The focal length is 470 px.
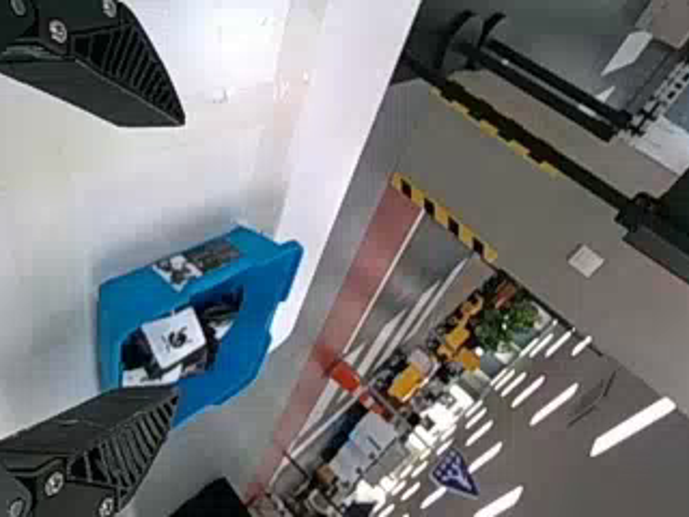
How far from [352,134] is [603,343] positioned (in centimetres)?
229.8

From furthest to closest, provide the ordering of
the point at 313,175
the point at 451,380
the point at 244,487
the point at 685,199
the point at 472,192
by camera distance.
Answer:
the point at 451,380 > the point at 244,487 > the point at 472,192 > the point at 685,199 > the point at 313,175

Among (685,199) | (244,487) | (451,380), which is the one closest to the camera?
(685,199)

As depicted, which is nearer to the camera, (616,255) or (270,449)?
(616,255)

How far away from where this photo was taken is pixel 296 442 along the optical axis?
6.40 metres

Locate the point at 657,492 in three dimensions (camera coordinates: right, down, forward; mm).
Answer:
(2244, 1675, 3274)

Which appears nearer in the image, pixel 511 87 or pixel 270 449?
pixel 511 87

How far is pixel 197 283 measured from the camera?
45.1cm

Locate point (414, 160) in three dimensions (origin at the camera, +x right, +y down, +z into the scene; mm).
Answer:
(413, -578, 2732)

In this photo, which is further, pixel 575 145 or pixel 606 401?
pixel 606 401

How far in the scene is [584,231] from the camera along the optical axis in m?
2.25

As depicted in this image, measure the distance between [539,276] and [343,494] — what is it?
6581mm

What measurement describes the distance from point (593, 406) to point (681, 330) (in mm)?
3785

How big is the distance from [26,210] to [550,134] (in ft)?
8.08

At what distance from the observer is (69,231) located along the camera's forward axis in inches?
15.13

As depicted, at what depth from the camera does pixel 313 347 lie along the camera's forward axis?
13.737 feet

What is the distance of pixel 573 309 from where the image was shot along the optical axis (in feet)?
7.96

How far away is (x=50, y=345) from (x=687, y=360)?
2.59 meters

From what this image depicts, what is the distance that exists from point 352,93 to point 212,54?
21.8 cm

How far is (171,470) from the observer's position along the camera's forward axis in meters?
3.63

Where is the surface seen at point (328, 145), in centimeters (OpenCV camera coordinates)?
(-2.0, -14.4, 59.1)

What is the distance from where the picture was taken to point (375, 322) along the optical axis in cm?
537.7

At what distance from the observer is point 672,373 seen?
2217mm
